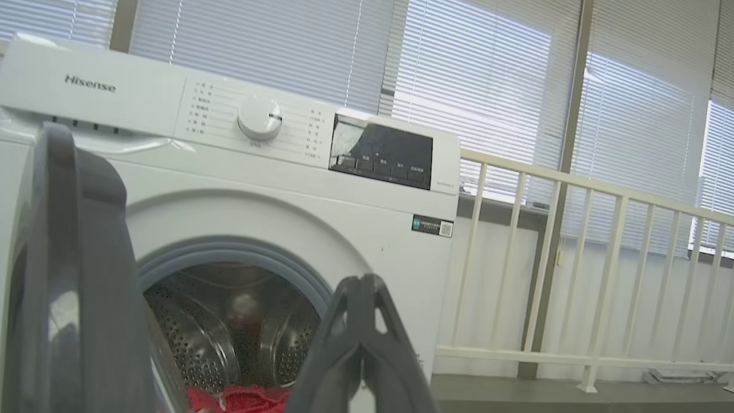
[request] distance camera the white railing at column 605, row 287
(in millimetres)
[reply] 1412
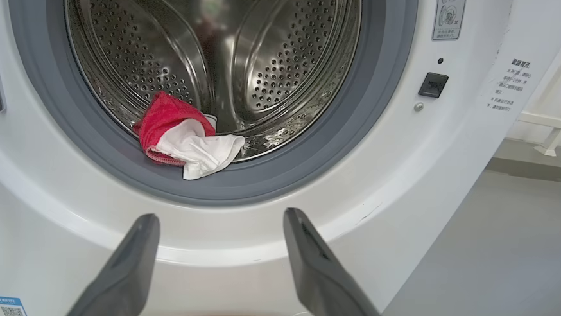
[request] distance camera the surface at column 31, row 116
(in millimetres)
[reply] 237
